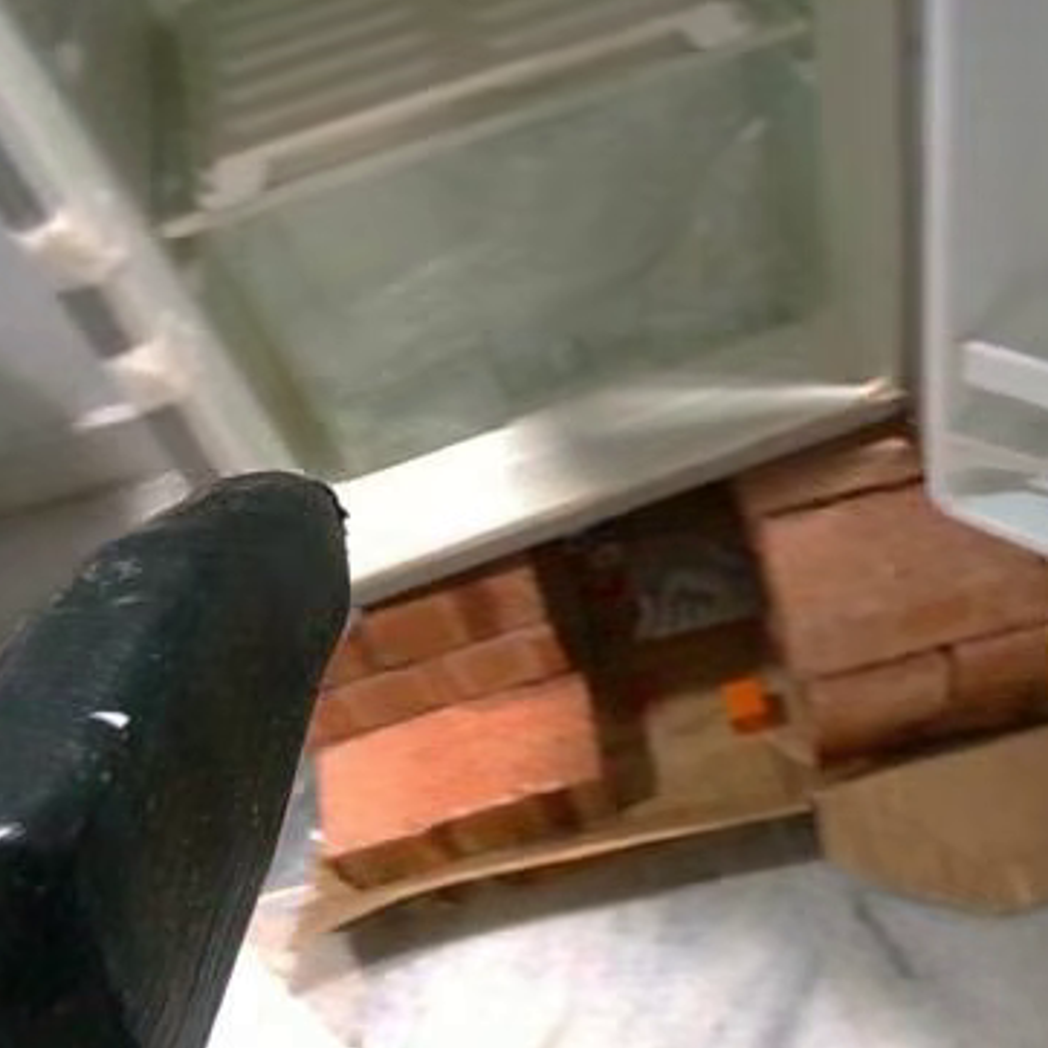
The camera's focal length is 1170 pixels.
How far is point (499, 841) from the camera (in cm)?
84.7
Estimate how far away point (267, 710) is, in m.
0.083
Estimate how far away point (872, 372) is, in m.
0.803
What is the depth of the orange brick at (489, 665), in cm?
87.3
